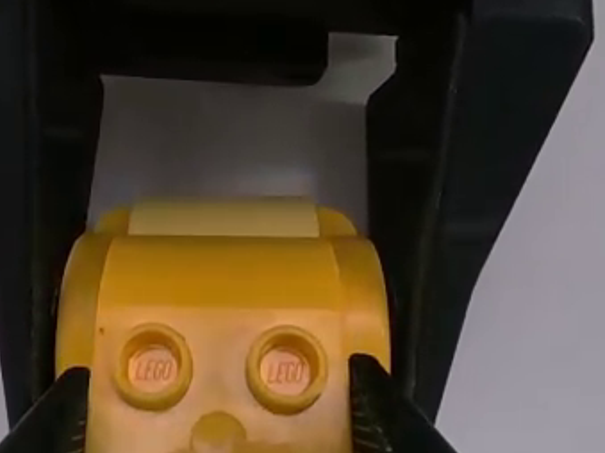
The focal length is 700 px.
* **the yellow block @ (218, 320) alignment move from the tool axis:** left: 0 mm / up: 15 mm
